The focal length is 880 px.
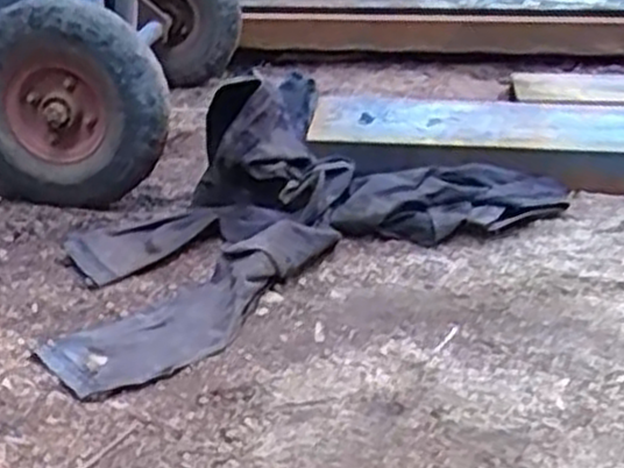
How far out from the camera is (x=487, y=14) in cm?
155.8

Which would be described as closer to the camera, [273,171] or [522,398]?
[522,398]

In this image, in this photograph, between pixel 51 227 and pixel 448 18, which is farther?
pixel 448 18

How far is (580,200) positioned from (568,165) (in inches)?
1.70

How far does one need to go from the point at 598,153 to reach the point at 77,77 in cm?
59.0

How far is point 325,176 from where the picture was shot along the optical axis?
3.141 feet

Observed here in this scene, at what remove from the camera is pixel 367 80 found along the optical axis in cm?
153.3

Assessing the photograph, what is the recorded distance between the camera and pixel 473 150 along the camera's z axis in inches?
39.68

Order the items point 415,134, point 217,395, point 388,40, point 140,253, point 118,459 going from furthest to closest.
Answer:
point 388,40 → point 415,134 → point 140,253 → point 217,395 → point 118,459

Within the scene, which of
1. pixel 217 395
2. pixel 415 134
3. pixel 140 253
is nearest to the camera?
pixel 217 395

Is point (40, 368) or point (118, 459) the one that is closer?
point (118, 459)

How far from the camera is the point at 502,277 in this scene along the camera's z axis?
0.845 meters

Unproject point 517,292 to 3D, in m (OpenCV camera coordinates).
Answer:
(0.189, 0.054, 0.820)

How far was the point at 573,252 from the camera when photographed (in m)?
0.889

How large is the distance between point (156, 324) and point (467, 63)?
0.930 m

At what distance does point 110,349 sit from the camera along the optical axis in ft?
2.430

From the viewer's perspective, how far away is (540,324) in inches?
30.24

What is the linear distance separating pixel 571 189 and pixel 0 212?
25.47 inches

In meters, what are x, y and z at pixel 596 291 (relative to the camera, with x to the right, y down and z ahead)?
(0.261, 0.053, 0.822)

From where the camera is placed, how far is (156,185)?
108.4 centimetres

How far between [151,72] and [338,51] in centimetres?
67.6

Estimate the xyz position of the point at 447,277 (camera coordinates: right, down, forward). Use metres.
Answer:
(0.129, 0.042, 0.843)

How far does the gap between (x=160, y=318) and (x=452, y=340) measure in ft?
0.861
